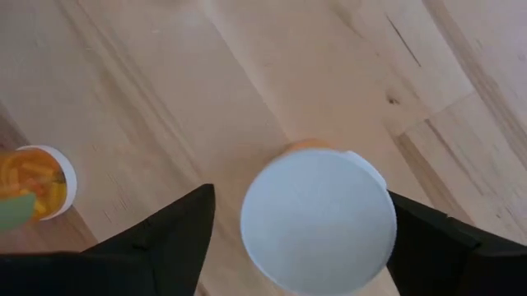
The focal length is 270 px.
Query: Distance between end-effector fingertips and the broad white cap near column 317, row 218? No need to be exact.
Result: About 3 cm
